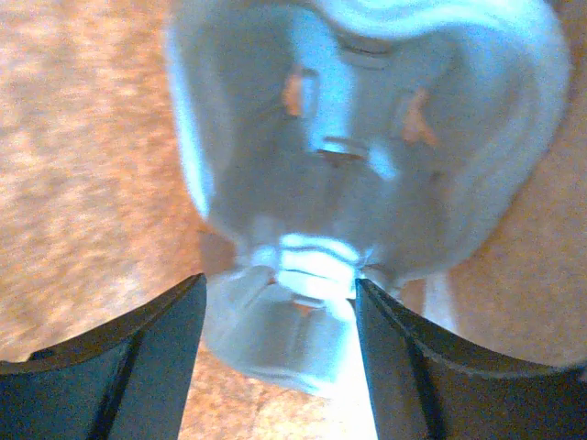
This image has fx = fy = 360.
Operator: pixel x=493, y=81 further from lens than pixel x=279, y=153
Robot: No.
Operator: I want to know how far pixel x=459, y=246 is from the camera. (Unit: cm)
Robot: About 15.8 cm.
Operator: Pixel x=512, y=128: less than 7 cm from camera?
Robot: No.
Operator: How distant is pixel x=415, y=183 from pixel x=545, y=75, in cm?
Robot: About 6.0 cm.
